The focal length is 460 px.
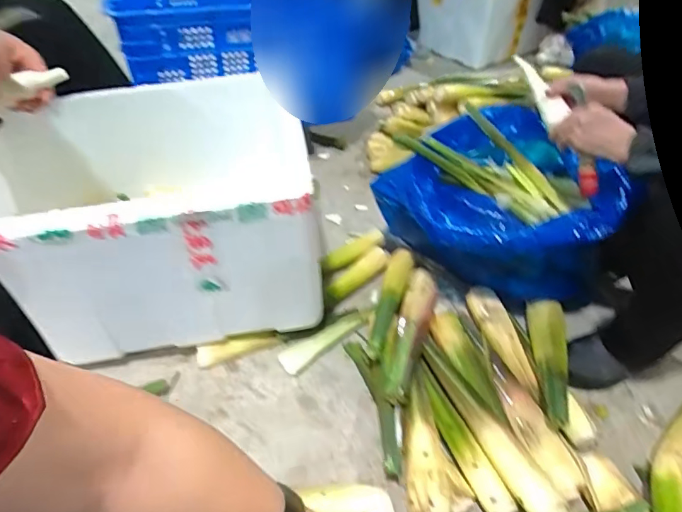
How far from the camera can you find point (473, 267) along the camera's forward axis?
0.910 m

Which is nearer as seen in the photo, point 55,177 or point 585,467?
point 585,467

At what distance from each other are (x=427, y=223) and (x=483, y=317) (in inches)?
8.48

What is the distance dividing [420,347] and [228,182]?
589mm

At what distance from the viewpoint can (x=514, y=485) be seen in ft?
2.005

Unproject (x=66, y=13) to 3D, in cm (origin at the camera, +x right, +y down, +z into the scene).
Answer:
(-47.7, -42.2, 80.4)

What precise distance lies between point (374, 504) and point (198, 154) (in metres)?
0.786

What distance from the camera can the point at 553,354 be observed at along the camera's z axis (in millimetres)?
759

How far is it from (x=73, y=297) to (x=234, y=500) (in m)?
0.507

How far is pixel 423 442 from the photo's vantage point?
646 mm

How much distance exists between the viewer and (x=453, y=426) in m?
0.703

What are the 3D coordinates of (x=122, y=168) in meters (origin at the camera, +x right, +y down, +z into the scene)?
(-0.488, -0.195, 1.032)

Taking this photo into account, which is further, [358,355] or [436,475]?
[358,355]

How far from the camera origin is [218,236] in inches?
25.39

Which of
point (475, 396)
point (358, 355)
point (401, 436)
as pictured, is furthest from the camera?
point (358, 355)

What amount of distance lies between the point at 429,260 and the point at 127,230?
0.624 metres

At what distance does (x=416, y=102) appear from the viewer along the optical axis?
1349 millimetres

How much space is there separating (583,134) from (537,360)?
0.366 m

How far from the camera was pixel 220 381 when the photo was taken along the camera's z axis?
78.5 centimetres

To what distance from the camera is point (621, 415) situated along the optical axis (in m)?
0.771

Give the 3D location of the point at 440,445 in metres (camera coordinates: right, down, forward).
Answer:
(0.144, 0.272, 0.665)

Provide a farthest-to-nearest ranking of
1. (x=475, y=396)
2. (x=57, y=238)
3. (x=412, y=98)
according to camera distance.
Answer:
(x=412, y=98)
(x=475, y=396)
(x=57, y=238)

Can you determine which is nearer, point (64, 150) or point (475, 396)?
point (475, 396)
